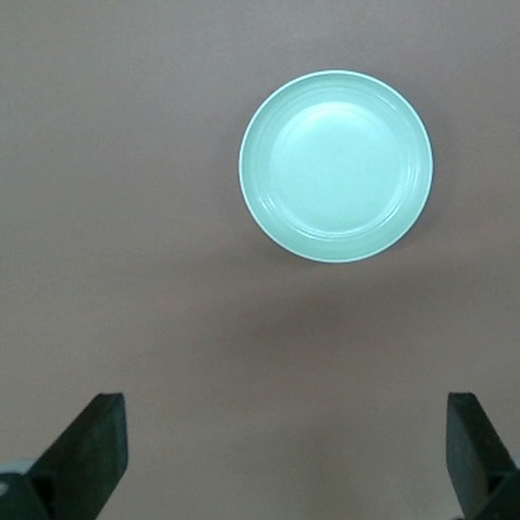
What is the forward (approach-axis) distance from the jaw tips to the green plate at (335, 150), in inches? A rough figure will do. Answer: 16 in.
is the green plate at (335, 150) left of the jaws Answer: No.
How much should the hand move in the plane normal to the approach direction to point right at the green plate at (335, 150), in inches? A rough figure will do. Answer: Right 1 in, then up 3 in.
